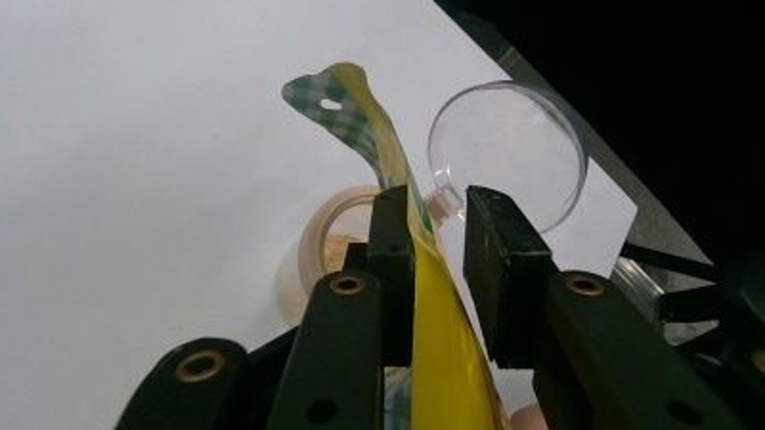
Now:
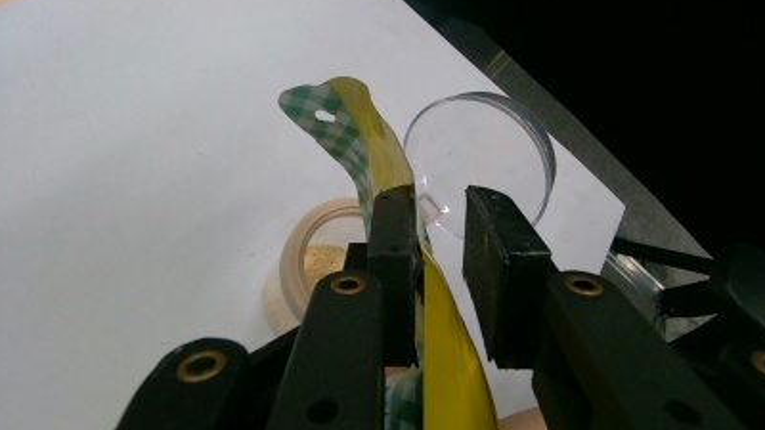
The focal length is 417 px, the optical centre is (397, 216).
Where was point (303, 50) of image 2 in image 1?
[321, 36]
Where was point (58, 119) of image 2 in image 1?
[73, 95]
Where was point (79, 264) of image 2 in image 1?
[92, 243]
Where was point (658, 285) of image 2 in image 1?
[658, 289]
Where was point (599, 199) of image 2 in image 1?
[611, 199]
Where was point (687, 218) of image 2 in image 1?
[690, 223]
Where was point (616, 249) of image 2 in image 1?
[622, 250]
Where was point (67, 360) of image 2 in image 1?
[79, 339]
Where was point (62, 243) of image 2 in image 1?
[75, 221]
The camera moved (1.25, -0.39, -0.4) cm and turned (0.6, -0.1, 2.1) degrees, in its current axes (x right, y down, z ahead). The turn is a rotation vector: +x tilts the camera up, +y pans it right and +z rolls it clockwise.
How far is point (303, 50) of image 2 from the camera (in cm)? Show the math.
Same point in image 1: (321, 36)
Lens distortion: small
Corrected for the turn = (321, 36) rotated by (-0.6, 0.1, -2.1) degrees = (316, 44)
Parallax in x = 316 - 303 = 13 px
Pixels from centre = 316 - 397 = -81 px
Depth = (focal length · move right - pixels from centre · move ahead) / parallax = (417 · 1.25 - (-81) · (-0.4)) / 13 = (521.25 - 32.4) / 13 = 488.85 / 13 = 37.6 cm
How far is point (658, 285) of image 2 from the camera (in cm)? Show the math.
Same point in image 1: (658, 289)
Lens distortion: small
Corrected for the turn = (658, 289) rotated by (-0.6, 0.1, -2.1) degrees = (662, 284)
Parallax in x = 662 - 658 = 4 px, too small to triangulate
Depth by eye ≈ 143.1 cm
